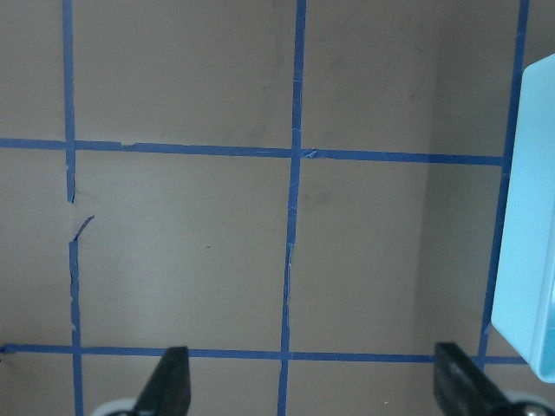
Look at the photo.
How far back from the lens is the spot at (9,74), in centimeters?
42.2 cm.
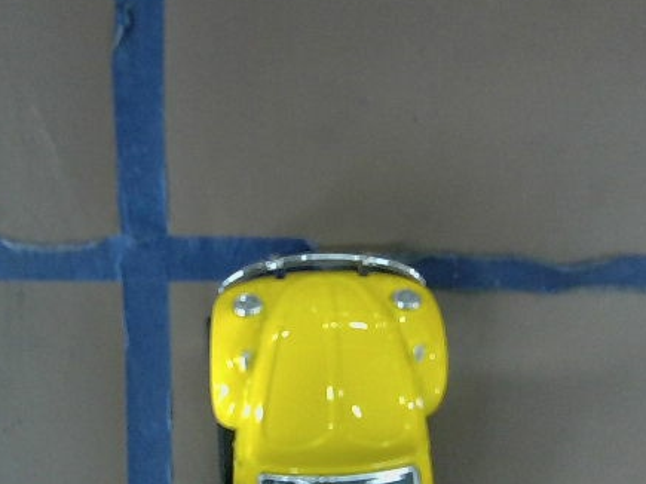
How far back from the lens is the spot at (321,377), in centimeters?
12.7 cm.
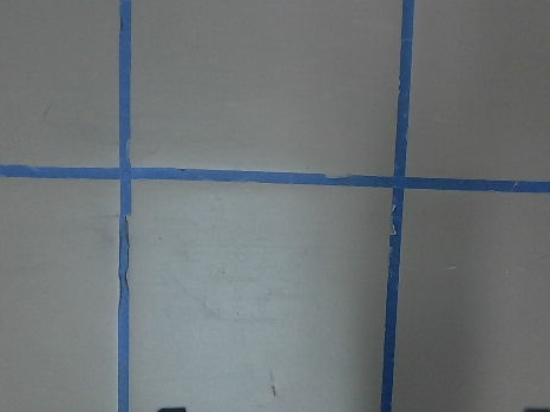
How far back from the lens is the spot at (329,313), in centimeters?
48.8 cm.
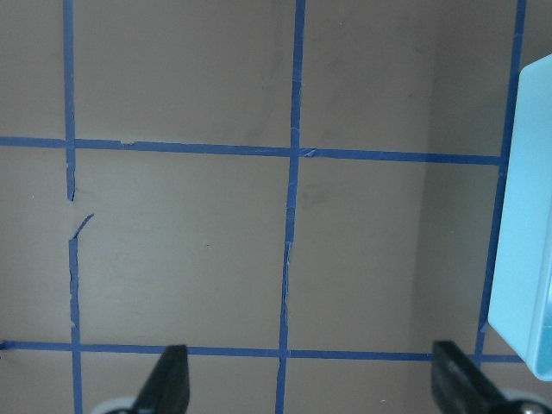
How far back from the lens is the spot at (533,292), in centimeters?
39.6 cm.
